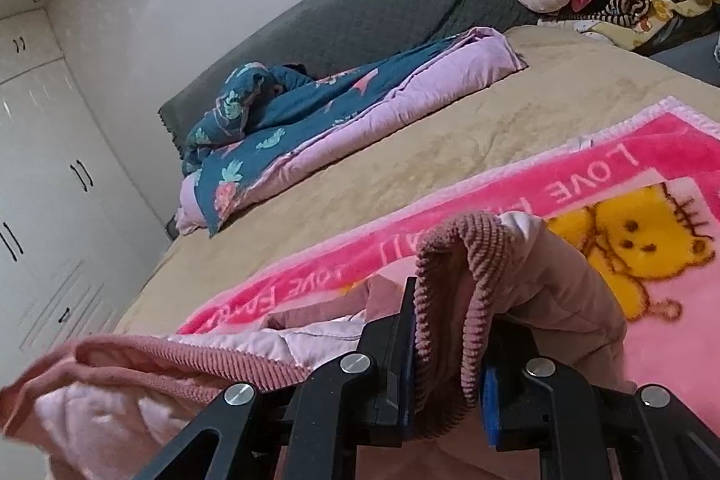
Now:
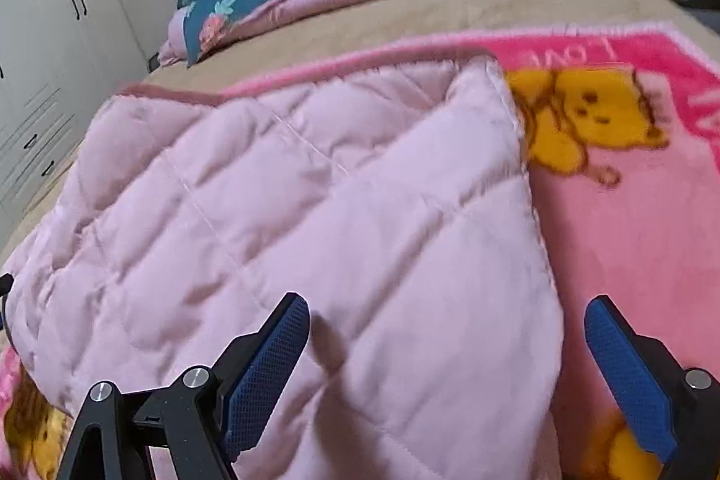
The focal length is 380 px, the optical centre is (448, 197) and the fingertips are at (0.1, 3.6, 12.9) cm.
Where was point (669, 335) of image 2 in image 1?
out of view
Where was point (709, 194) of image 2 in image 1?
out of view
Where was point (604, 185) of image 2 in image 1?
[670, 320]
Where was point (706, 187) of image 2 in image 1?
out of view
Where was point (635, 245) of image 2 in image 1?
[708, 369]
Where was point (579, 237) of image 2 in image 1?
[660, 378]
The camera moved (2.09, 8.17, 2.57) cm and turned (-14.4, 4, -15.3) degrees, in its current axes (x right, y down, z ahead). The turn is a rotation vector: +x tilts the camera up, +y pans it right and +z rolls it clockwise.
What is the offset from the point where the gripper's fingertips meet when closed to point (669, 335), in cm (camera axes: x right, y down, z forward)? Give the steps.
Same point in image 1: out of view, so can't triangulate
Depth by eye ~ 17.3 cm
Right of the camera ~ 12.1 cm
Down from the camera ~ 7.6 cm
From the fingertips = (right, down, depth) - fingertips = (12.1, 7.6, 17.3) - (0.1, 3.6, 12.9) = (12.0, 4.0, 4.4) cm
Is that point where the fingertips would close? no
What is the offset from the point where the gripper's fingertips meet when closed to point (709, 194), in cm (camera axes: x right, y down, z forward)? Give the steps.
Same point in image 1: out of view, so can't triangulate
Depth by eye ~ 23.9 cm
Right of the camera ~ 19.9 cm
Down from the camera ~ -0.3 cm
From the fingertips = (right, down, depth) - fingertips = (19.9, -0.3, 23.9) - (0.1, 3.6, 12.9) = (19.8, -3.9, 11.0) cm
Is that point where the fingertips would close? no
